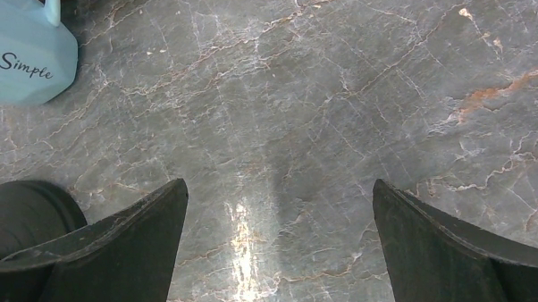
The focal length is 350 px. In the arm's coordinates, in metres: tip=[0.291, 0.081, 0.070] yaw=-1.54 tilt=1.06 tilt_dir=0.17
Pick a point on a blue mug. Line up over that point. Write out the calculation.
Blue mug: at (38, 48)
Where the gripper would land: (305, 191)
Gap right in the image ~ -0.154 m
Gap up in the image ~ 0.087 m
Image right, in the arm's axes = (cos(yaw), sin(yaw)) = (cos(-1.54), sin(-1.54)) = (0.031, -1.000)
Image up, in the arm's axes = (-sin(yaw), cos(yaw)) = (1.000, 0.031)
Move = gap right * image right + gap up * image up = -0.154 * (0.031, -1.000) + 0.087 * (1.000, 0.031) = (0.082, 0.157) m
Goal = tip + move = (0.291, 0.081) + (0.082, 0.157) = (0.373, 0.238) m
Distance to move = sqrt(0.082**2 + 0.157**2) = 0.177 m
Already lined up (within 0.02 m)? 0.177 >= 0.02, so no
